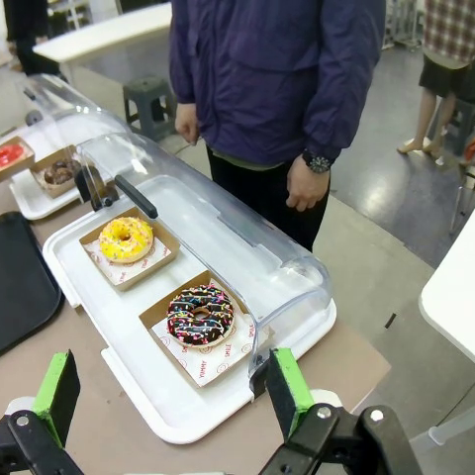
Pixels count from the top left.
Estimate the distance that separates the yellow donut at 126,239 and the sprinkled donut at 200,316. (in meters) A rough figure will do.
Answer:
Estimated: 0.22 meters.
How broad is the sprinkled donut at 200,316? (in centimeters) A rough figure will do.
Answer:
I'd say 9 centimeters.
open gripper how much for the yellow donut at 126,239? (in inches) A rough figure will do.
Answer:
It's about 4 inches across.
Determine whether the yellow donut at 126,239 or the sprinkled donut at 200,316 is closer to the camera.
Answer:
The sprinkled donut is closer to the camera.
